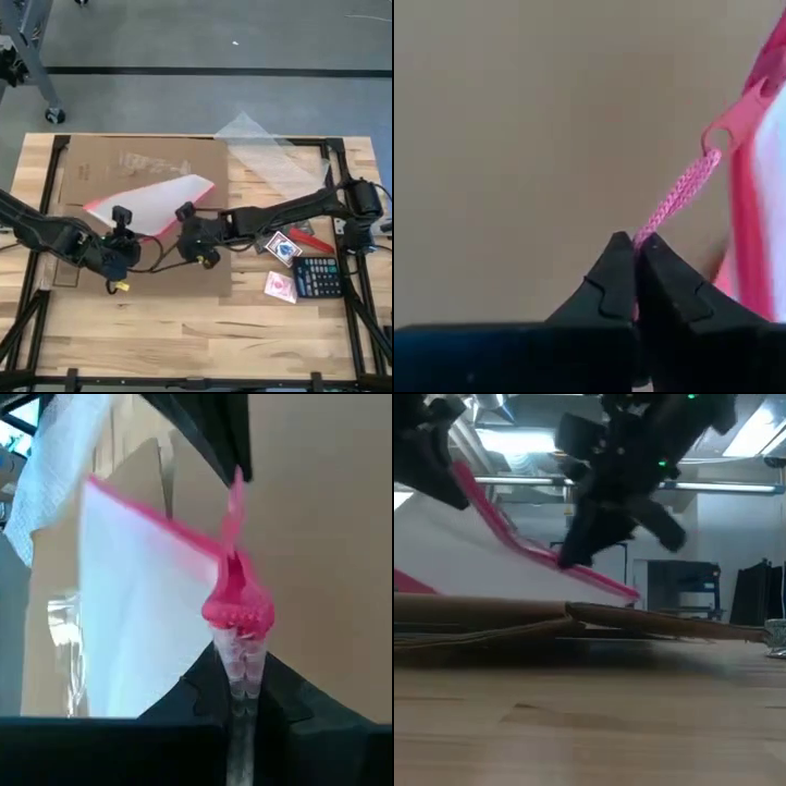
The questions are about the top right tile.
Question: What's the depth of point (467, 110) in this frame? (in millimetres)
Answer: 166 millimetres from the camera.

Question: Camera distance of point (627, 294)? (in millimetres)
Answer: 69 millimetres.

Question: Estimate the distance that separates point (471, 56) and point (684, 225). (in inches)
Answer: Roughly 6.1 inches.

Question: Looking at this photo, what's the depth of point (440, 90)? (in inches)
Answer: The camera is 6.3 inches from point (440, 90).

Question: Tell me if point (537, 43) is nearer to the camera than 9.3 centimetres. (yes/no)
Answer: no

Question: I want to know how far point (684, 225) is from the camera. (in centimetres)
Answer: Approximately 22.6 centimetres.

